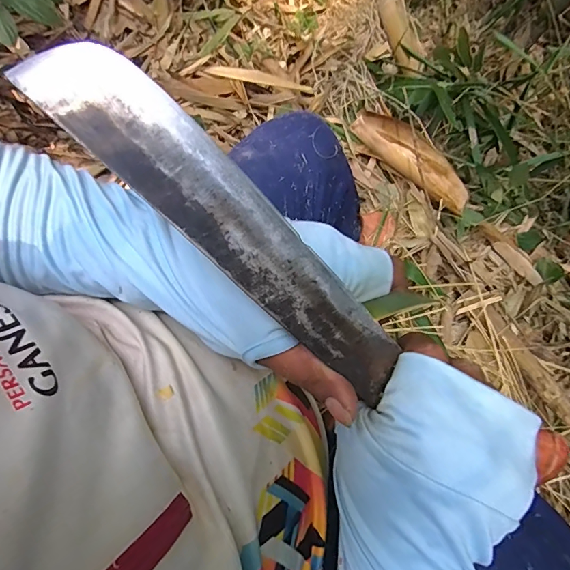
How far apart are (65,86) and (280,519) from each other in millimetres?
249

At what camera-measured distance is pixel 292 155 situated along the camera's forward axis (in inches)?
19.00

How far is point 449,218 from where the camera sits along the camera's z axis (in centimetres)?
105.5

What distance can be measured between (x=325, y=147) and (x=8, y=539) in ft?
1.538

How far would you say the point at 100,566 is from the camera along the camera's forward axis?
6.03 inches

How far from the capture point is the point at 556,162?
4.283ft

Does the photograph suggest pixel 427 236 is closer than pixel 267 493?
No

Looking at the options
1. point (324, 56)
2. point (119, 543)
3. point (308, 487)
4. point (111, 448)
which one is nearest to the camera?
point (119, 543)

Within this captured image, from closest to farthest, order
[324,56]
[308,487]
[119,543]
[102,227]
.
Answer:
[119,543] < [102,227] < [308,487] < [324,56]

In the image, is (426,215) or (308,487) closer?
(308,487)

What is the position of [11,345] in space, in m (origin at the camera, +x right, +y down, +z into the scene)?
(-0.118, 0.026, 0.175)

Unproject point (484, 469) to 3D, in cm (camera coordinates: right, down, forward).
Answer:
(9.1, 8.4, 18.5)

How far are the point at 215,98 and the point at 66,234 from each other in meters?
0.878

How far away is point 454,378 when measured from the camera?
0.199 metres

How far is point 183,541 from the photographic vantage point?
19.4 cm

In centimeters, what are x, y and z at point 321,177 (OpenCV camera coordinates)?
(4.6, -13.4, 50.4)

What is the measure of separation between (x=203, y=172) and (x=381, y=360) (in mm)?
129

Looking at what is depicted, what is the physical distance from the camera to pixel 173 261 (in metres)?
0.227

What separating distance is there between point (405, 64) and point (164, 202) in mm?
1301

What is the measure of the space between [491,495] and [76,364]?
8.04 inches

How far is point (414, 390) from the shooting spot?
19.6cm

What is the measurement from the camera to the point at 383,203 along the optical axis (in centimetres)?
102.1
